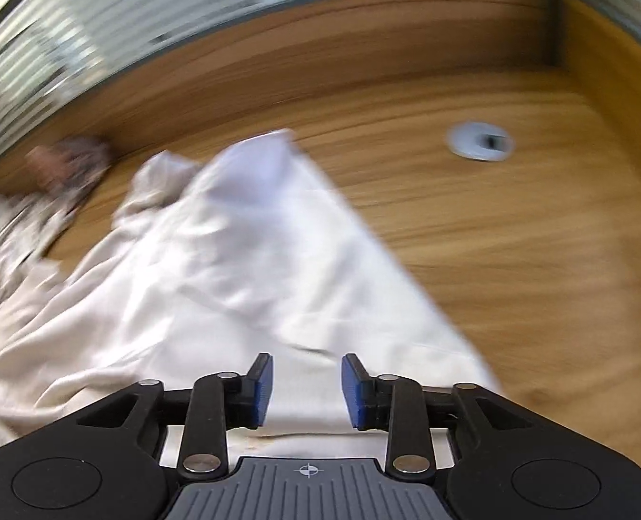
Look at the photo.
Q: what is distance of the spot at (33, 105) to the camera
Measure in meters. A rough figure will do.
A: It's 0.41 m away.
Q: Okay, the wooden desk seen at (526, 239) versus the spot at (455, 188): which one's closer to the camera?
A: The wooden desk seen at (526, 239) is closest.
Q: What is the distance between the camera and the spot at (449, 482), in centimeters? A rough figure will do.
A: Around 5 cm.
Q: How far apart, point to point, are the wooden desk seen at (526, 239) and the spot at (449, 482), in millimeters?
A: I get 297 mm.
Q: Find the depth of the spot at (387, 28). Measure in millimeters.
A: 372 mm or so.
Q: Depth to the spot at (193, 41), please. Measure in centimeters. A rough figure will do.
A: Depth: 38 cm.
